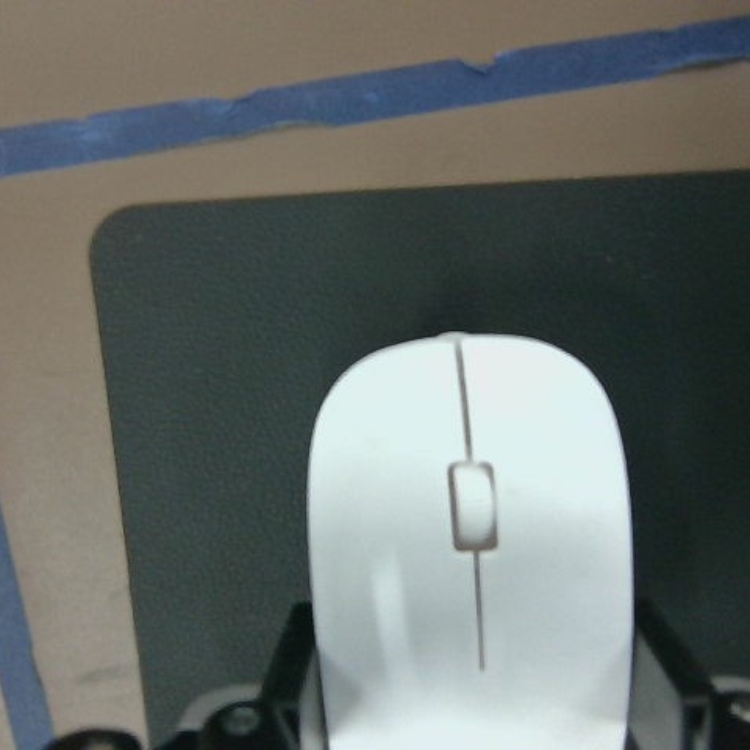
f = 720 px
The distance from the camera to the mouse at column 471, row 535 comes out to 127 millimetres.
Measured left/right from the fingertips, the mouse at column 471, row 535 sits 3 millimetres left.
